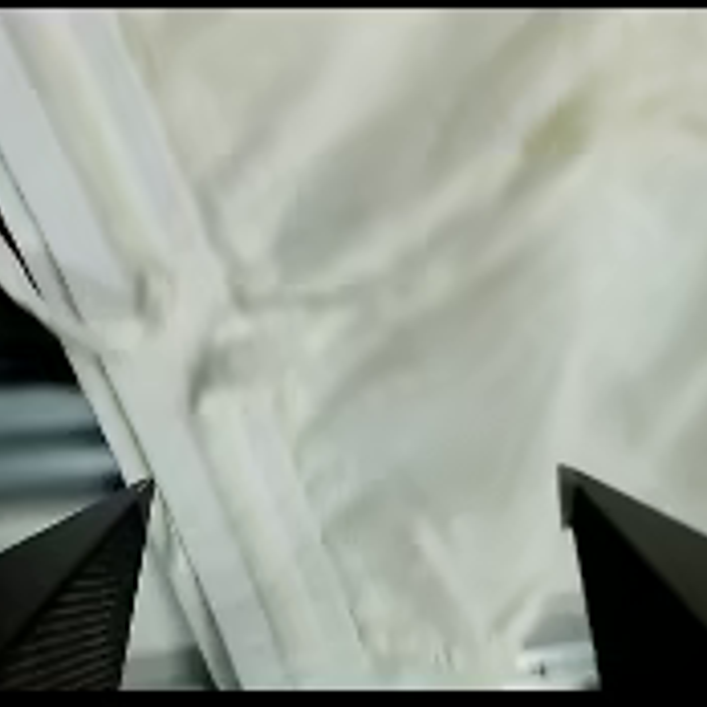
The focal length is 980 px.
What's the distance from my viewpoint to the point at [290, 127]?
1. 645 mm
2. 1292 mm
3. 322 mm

3. 322 mm

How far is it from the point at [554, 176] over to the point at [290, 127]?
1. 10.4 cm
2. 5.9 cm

1. 10.4 cm

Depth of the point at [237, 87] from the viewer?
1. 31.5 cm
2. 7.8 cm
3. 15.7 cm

1. 31.5 cm

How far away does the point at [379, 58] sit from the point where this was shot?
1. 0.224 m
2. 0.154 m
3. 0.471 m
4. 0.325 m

4. 0.325 m

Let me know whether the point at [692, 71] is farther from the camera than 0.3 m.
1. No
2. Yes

2. Yes

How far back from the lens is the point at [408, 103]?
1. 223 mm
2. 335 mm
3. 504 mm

2. 335 mm

